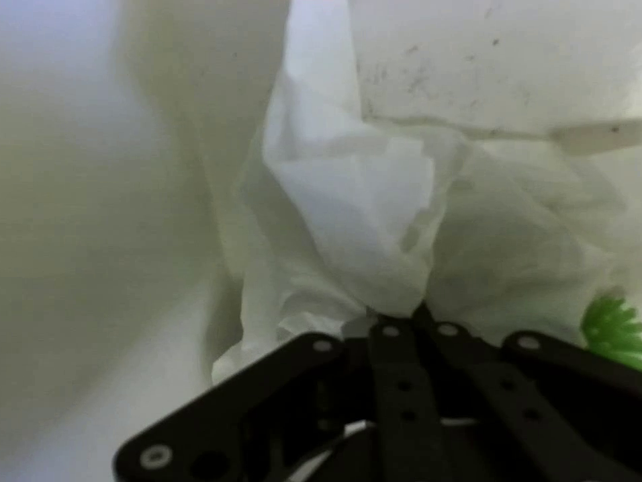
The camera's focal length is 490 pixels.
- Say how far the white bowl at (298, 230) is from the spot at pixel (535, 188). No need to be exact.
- I can't find the white bowl in this picture.
- The spot at pixel (531, 406) vs the spot at pixel (527, 224): is the first one nearer the camera?
- yes
- Give me the range from the camera to the spot at pixel (542, 300). No need to be exact.
- 15 cm
- At which pixel can you see the paper towel, and how far away, in centimeters?
- (341, 208), 14 cm
